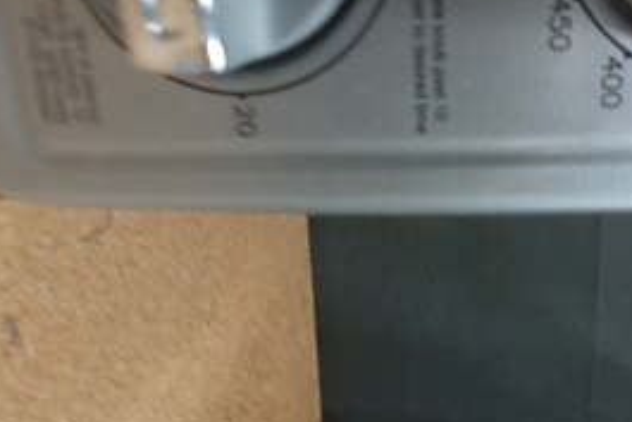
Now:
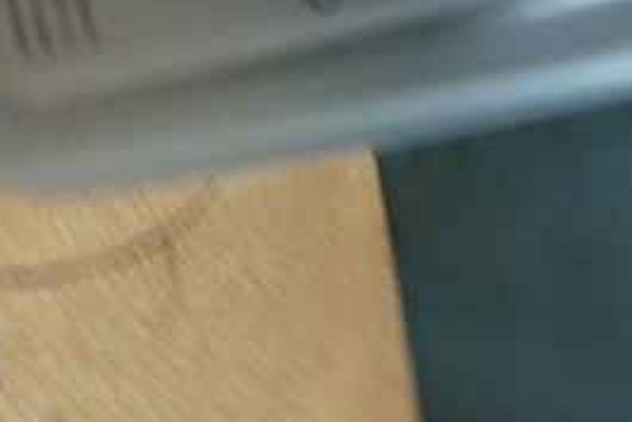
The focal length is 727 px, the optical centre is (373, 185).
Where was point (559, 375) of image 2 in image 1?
[443, 303]
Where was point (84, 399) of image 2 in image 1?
[28, 301]
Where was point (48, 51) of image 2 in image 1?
[65, 127]
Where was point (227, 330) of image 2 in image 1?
[153, 247]
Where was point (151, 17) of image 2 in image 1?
[136, 119]
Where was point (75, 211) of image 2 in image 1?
hidden
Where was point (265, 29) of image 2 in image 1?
[209, 140]
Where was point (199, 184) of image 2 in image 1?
hidden
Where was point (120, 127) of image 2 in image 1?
[108, 181]
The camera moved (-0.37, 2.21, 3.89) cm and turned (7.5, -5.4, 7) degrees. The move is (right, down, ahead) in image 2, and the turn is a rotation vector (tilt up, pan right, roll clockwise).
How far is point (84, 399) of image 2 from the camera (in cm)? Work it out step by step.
In image 1: (28, 301)
Lens distortion: small
Without the rotation = (28, 301) rotated by (-7.5, 5.4, -7) degrees = (121, 432)
Shift in x = 121 - 84 = 37 px
Pixels from centre = 121 - 373 = -252 px
Depth = (focal length * move right - pixels from centre * move ahead) / shift = (727 * (-0.37) - (-252) * 3.89) / 37 = (-268.99 - (-980.28)) / 37 = 711.29 / 37 = 19.2 cm
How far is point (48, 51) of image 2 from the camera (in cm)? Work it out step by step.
In image 1: (65, 127)
Lens distortion: small
Without the rotation = (65, 127) rotated by (-7.5, 5.4, -7) degrees = (144, 255)
Shift in y = 255 - 51 = 204 px
Pixels from centre = 255 - 185 = 70 px
Depth = (focal length * move down - pixels from centre * move ahead) / shift = (727 * 2.21 - 70 * 3.89) / 204 = (1606.67 - 272.3) / 204 = 1334.37 / 204 = 6.5 cm
